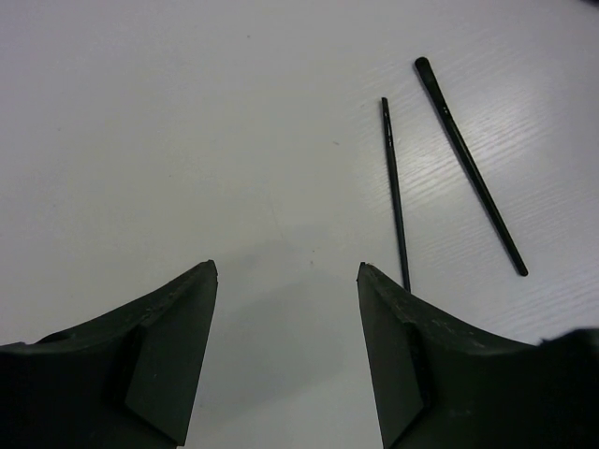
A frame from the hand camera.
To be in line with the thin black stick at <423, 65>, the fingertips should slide 0.098 m to the right.
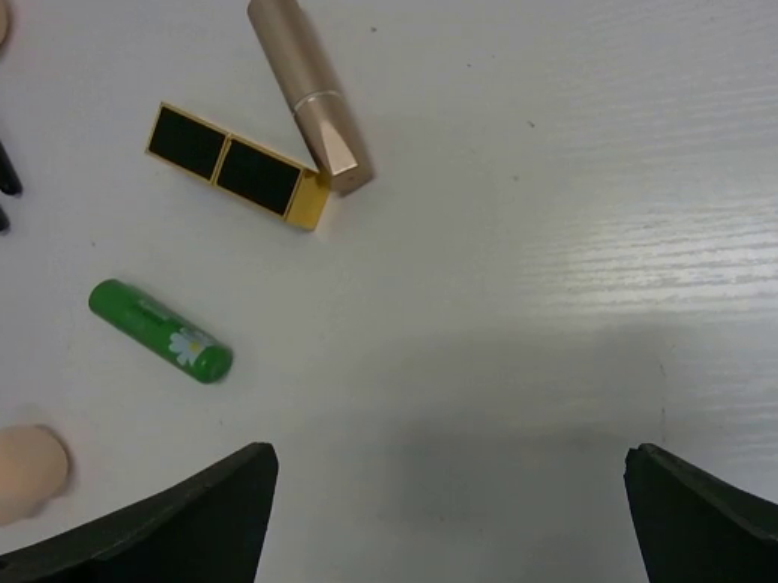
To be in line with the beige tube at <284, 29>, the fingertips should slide 0.063 m to the left.
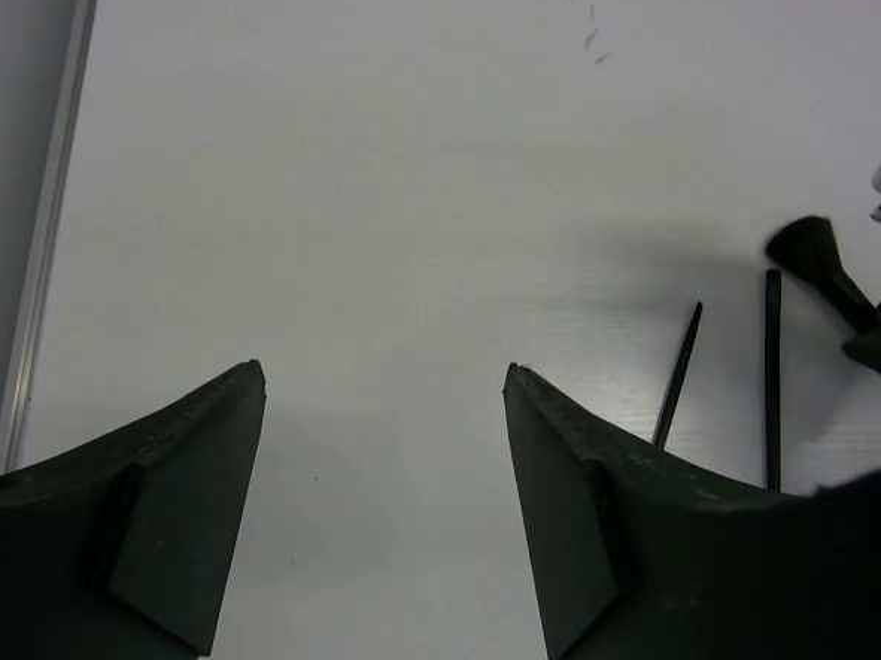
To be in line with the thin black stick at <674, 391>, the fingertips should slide 0.161 m to the right.
